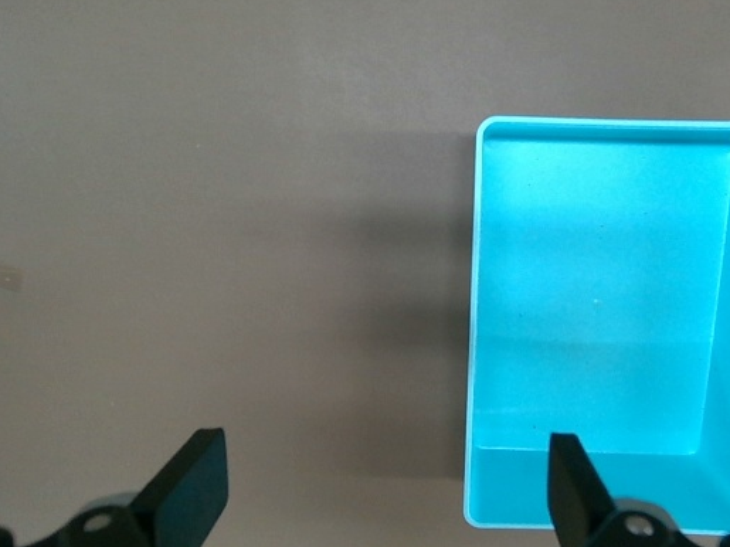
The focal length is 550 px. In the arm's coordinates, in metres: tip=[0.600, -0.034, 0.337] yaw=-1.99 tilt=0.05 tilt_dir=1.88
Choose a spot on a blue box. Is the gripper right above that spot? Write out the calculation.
Blue box: at (641, 248)
Going straight down, the gripper lands at: (427, 256)
Error right in the picture ≈ 0.193 m
Error up in the picture ≈ 0.007 m
Picture right, in the arm's axes = (cos(yaw), sin(yaw)) = (cos(-1.99), sin(-1.99)) = (-0.407, -0.913)
Picture up, in the arm's axes = (-sin(yaw), cos(yaw)) = (0.913, -0.407)
Move = error right · picture right + error up · picture up = 0.193 · (-0.407, -0.913) + 0.007 · (0.913, -0.407) = (-0.072, -0.179) m
New position = tip + move = (0.600, -0.034) + (-0.072, -0.179) = (0.528, -0.213) m
Distance to move = √((-0.072)² + (-0.179)²) = 0.193 m
Lined up (within 0.02 m)? 0.193 ≥ 0.02, so no
